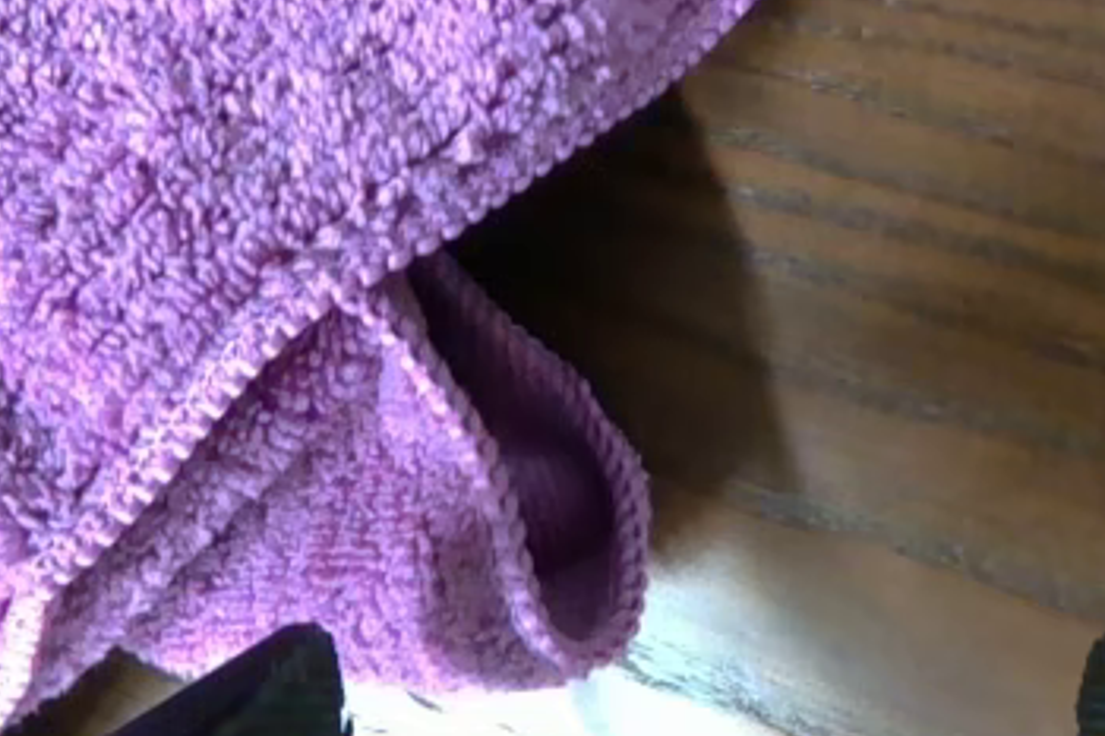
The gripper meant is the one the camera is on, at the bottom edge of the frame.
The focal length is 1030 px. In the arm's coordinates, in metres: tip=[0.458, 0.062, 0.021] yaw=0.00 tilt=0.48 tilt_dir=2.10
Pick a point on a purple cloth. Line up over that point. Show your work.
Purple cloth: at (159, 30)
Going straight down, the gripper lands at: (767, 618)
Error right in the image ≈ -0.052 m
Error up in the image ≈ 0.064 m
Image right, in the arm's axes = (cos(yaw), sin(yaw)) = (cos(0.00), sin(0.00)) = (1.000, 0.000)
Image up, in the arm's axes = (-sin(yaw), cos(yaw)) = (0.000, 1.000)
Move = error right × image right + error up × image up = -0.052 × (1.000, 0.000) + 0.064 × (0.000, 1.000) = (-0.052, 0.064) m
Goal = tip + move = (0.458, 0.062) + (-0.052, 0.064) = (0.406, 0.126) m
Distance to move = √((-0.052)² + 0.064²) = 0.082 m
Lined up already (within 0.02 m)? 0.082 ≥ 0.02, so no
